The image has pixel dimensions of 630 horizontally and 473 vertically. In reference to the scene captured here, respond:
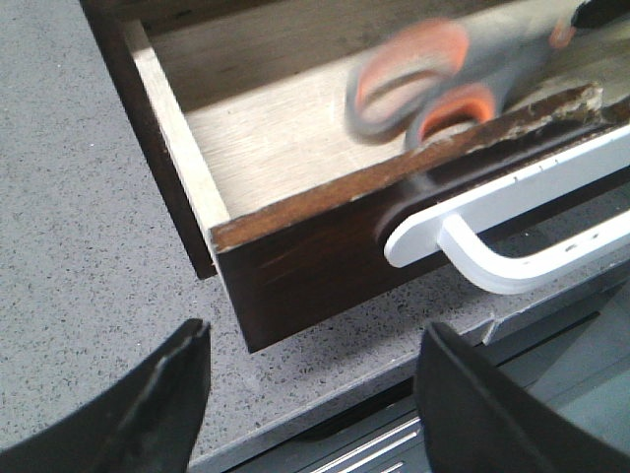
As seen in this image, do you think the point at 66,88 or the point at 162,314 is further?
the point at 66,88

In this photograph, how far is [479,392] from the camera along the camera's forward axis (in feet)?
0.27

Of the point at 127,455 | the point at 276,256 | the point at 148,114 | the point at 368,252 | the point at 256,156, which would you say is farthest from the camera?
the point at 256,156

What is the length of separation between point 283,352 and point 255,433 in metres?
0.05

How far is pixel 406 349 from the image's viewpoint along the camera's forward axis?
0.31 meters

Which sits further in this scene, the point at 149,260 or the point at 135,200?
the point at 135,200

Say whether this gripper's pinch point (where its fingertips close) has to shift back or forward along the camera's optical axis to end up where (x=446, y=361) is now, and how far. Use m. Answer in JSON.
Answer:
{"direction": "back", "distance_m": 0.021}

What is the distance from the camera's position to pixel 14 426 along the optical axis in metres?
0.29

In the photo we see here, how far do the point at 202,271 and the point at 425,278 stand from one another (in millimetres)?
155

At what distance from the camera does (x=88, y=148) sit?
0.43 metres

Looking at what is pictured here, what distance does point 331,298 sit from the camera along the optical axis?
0.596 ft

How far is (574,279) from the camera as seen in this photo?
0.33 metres

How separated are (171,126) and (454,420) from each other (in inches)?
5.63

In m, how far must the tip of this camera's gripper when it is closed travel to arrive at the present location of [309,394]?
0.19

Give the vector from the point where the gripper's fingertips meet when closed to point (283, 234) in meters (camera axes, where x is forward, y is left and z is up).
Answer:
(0.023, 0.009, 0.028)

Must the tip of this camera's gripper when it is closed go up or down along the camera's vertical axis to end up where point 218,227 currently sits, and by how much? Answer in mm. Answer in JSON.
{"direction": "up", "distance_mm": 30}

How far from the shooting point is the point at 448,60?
0.29 metres

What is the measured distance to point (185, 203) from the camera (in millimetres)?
285

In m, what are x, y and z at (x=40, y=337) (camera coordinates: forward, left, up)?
(0.320, 0.180, -0.079)

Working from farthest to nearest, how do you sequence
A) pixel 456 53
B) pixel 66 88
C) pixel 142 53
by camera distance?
1. pixel 66 88
2. pixel 456 53
3. pixel 142 53

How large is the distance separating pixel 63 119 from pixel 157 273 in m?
0.20

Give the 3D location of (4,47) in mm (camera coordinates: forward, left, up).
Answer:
(523, 333, 181)

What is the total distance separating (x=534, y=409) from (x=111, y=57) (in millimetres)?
200

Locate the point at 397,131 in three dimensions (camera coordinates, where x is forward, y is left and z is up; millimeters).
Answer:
(259, -43, 45)

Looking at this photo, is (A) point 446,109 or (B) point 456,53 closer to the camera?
(A) point 446,109

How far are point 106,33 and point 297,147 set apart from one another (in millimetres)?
104

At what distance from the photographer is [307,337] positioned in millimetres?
315
